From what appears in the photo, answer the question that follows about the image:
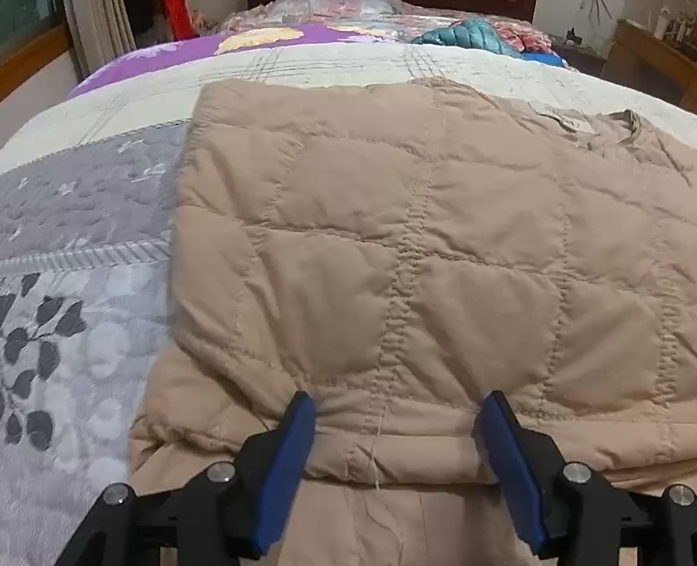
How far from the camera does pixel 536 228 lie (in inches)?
5.29

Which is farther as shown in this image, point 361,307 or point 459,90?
point 459,90

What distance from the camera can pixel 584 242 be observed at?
0.132 m

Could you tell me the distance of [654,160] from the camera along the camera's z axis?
20.4 centimetres

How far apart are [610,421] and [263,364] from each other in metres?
0.118

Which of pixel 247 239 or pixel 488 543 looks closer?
pixel 488 543

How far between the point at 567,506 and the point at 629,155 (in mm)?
260

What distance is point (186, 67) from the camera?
0.382 metres

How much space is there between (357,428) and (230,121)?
0.137 metres

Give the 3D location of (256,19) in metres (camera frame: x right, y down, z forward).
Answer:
(-0.524, -1.365, 1.563)

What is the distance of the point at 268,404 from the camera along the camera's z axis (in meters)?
0.109

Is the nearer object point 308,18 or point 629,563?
point 629,563

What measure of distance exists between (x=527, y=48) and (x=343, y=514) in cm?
151.4

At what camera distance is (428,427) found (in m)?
0.104

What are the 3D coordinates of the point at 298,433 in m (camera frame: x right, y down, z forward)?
(-0.014, 0.039, 0.093)

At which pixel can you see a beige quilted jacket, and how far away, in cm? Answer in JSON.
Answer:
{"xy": [458, 252], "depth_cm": 12.5}

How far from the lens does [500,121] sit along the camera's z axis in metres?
0.198

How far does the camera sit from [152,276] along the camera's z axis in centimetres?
16.5
